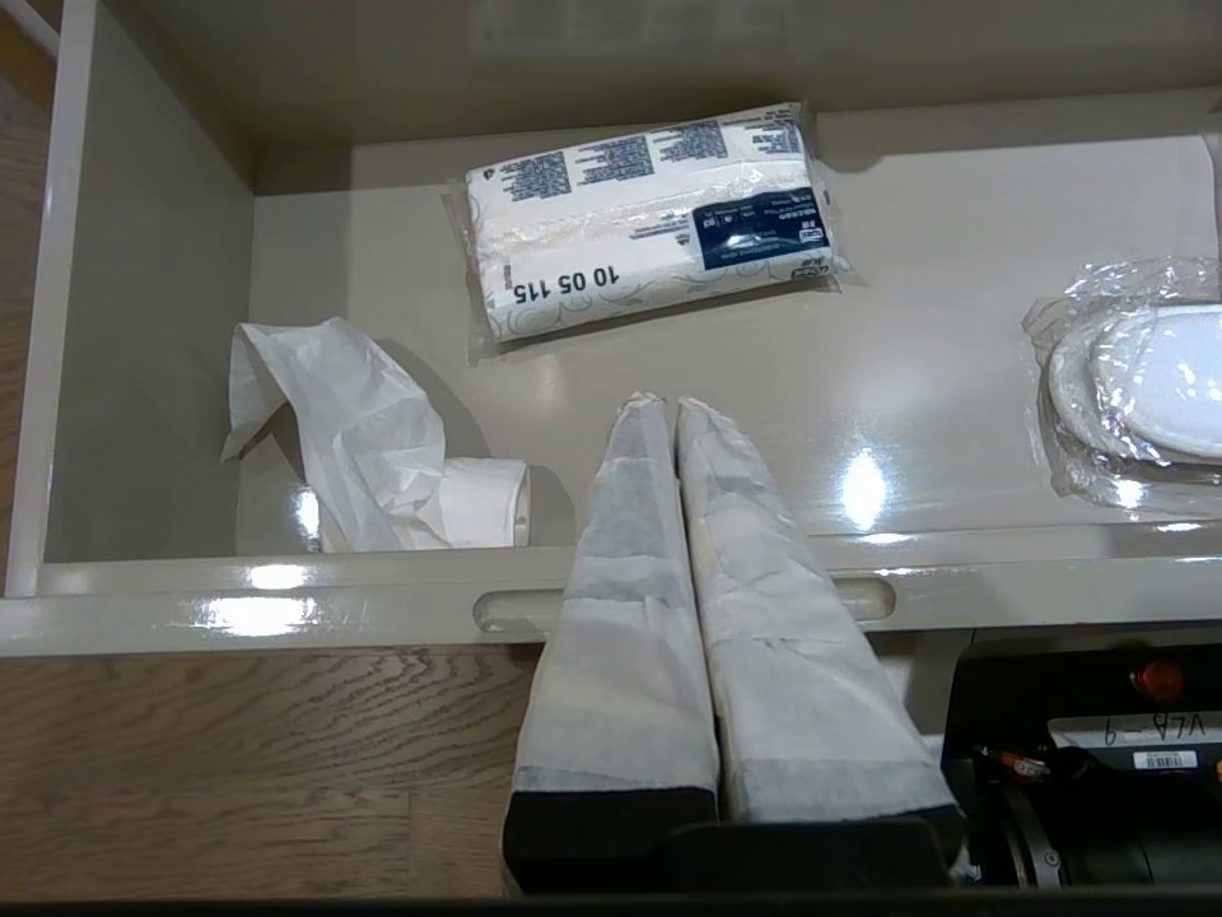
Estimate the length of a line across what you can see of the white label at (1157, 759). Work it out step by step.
Physical span ≈ 4.3 cm
Edges: (1133, 761), (1197, 758)
Apparent span = √((1197 − 1133)² + (761 − 758)²) = 64 px
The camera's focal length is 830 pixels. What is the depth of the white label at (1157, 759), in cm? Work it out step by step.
Distance = focal length × physical span / apparent span = 830 × 4.3 / 64 = 55.8 cm
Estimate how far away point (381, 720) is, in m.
0.824
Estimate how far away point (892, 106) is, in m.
0.493
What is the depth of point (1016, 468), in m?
0.448
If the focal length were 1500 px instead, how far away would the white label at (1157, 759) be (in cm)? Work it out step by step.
Distance = focal length × physical span / apparent span = 1500 × 4.3 / 64 = 100.8 cm
